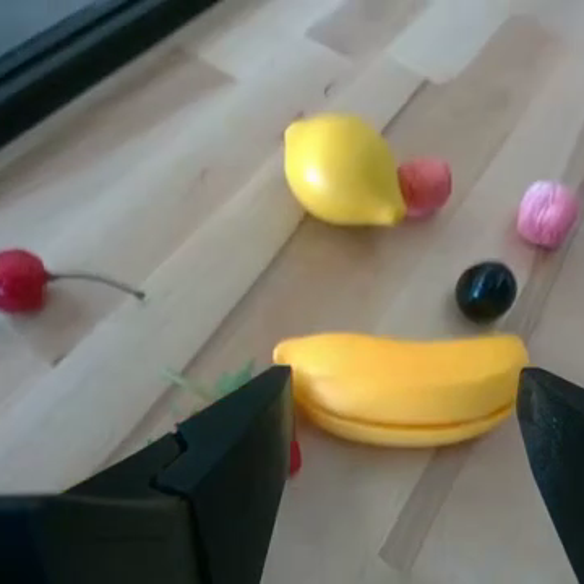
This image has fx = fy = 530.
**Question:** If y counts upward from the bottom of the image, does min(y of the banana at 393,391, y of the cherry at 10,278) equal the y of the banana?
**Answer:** yes

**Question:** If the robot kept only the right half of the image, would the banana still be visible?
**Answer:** yes

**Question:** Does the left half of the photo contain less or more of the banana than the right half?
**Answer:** less

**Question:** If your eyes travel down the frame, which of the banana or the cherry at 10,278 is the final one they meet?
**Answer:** the banana

